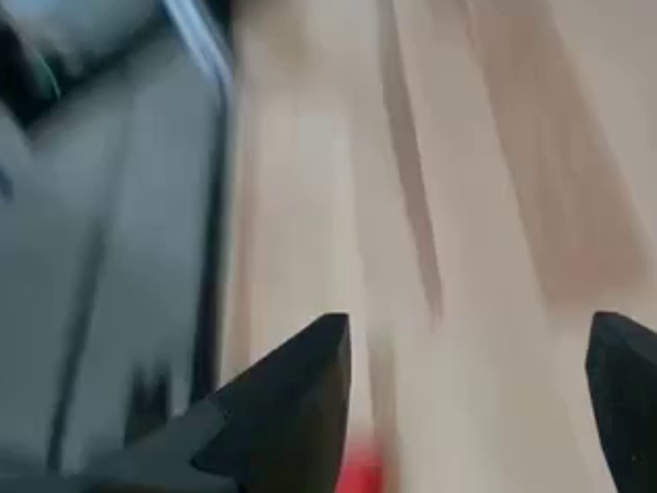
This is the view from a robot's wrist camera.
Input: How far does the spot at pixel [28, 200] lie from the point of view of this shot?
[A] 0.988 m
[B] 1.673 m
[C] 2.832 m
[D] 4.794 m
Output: C
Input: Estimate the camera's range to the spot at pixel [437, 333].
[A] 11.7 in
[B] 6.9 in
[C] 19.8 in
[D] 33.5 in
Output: A
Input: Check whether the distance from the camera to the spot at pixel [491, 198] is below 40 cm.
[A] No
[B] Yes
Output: B
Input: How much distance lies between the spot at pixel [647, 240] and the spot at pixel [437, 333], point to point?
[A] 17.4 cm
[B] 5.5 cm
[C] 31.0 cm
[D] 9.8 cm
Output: D
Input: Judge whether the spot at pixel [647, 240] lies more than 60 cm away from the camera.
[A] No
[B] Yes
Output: A
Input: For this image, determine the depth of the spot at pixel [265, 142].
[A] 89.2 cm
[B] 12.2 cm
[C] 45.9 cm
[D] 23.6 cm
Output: C
